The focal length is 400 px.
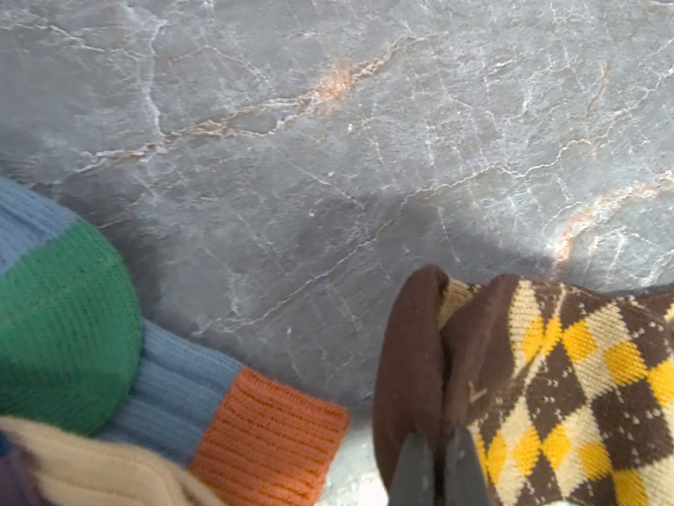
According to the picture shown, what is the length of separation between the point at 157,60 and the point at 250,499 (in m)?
0.140

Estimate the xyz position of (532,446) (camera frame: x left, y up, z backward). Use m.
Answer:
(-0.069, -0.064, -0.133)

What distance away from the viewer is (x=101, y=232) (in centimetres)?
15.0

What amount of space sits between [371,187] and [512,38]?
90 mm

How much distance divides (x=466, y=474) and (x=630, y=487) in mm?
103

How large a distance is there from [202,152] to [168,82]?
0.026m

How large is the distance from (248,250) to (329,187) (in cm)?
3.5

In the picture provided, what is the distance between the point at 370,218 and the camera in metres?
0.152

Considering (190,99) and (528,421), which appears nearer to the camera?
(528,421)

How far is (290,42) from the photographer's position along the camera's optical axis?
0.510 ft

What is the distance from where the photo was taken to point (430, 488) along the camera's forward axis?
3.01 inches

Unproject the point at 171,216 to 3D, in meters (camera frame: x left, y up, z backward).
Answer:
(0.053, 0.012, -0.151)

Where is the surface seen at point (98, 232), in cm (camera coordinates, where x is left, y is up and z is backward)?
(6.8, 0.6, -13.7)

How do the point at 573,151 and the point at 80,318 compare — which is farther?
the point at 573,151

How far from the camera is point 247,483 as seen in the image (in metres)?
0.139

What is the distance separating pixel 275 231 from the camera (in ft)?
0.495

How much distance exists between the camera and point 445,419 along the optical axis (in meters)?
0.086

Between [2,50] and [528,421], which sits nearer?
[528,421]

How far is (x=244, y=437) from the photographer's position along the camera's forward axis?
0.459ft

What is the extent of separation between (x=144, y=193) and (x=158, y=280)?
0.091 feet

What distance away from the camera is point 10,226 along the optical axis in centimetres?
13.4
